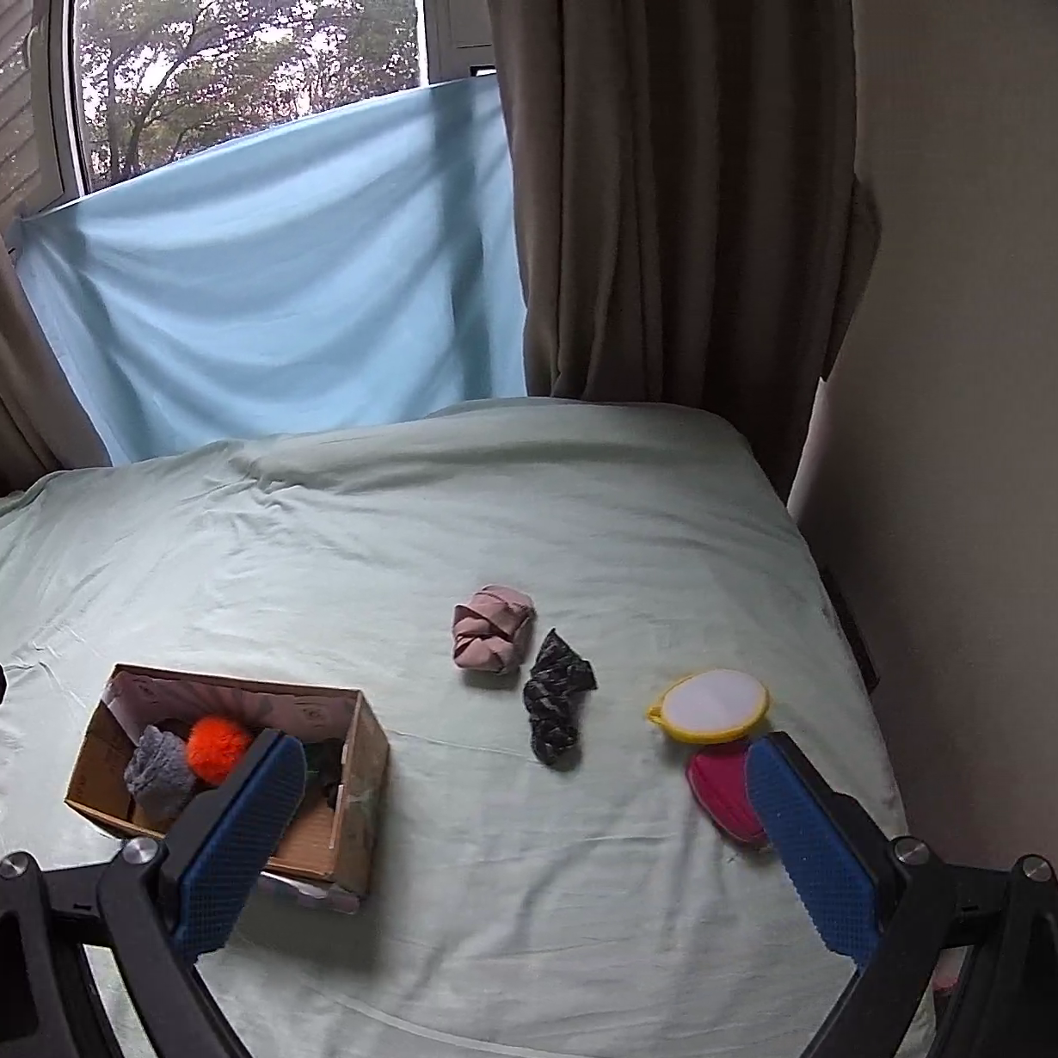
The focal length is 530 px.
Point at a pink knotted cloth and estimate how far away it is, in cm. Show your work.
Position in the image: (492, 633)
Edges: (452, 625), (531, 635)
Span in the image = sqrt((531 - 452)^2 + (635 - 625)^2) = 80 px
Real span: about 8.3 cm
Distance = focal length * real span / span in the image = 530 * 8.3 / 80 = 55.0 cm
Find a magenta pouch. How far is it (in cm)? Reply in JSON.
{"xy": [722, 788], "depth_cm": 39.5}
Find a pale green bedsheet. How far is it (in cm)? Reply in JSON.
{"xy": [434, 517], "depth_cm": 70.3}
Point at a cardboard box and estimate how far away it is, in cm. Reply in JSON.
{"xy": [365, 758], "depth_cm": 41.5}
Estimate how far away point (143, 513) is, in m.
0.785
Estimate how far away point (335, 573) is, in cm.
64.9
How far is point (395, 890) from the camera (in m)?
0.389
